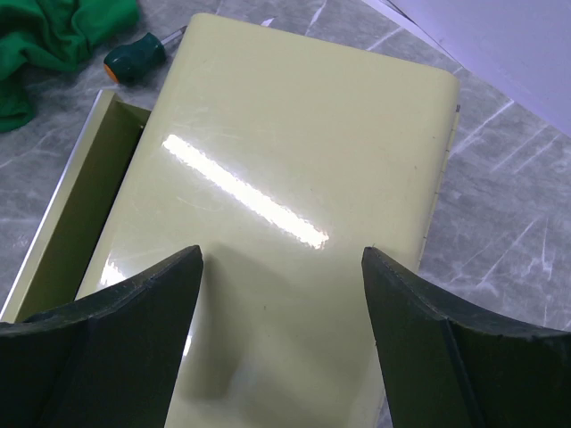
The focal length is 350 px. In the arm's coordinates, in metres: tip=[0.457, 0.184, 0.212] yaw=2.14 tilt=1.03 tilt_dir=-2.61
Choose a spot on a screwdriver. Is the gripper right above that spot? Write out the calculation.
Screwdriver: at (128, 62)
Going straight down, the gripper lands at: (279, 255)
Error right in the picture ~ -0.148 m
Error up in the picture ~ 0.192 m
Picture right, in the arm's axes = (cos(yaw), sin(yaw)) = (cos(2.14), sin(2.14)) = (-0.539, 0.842)
Picture up, in the arm's axes = (-sin(yaw), cos(yaw)) = (-0.842, -0.539)
Move = error right * picture right + error up * picture up = -0.148 * (-0.539, 0.842) + 0.192 * (-0.842, -0.539) = (-0.082, -0.228) m
Goal = tip + move = (0.457, 0.184) + (-0.082, -0.228) = (0.375, -0.044) m
Length of the move = sqrt((-0.082)**2 + (-0.228)**2) = 0.242 m
Lined up (within 0.02 m)? 0.242 >= 0.02, so no
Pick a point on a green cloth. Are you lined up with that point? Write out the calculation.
Green cloth: at (54, 35)
Going straight down, the gripper lands at: (279, 255)
Error right in the picture ~ -0.216 m
Error up in the picture ~ 0.214 m
Picture right, in the arm's axes = (cos(yaw), sin(yaw)) = (cos(2.14), sin(2.14)) = (-0.539, 0.842)
Picture up, in the arm's axes = (-sin(yaw), cos(yaw)) = (-0.842, -0.539)
Move = error right * picture right + error up * picture up = -0.216 * (-0.539, 0.842) + 0.214 * (-0.842, -0.539) = (-0.064, -0.297) m
Goal = tip + move = (0.457, 0.184) + (-0.064, -0.297) = (0.393, -0.113) m
Length of the move = sqrt((-0.064)**2 + (-0.297)**2) = 0.304 m
Lined up (within 0.02 m)? 0.304 >= 0.02, so no
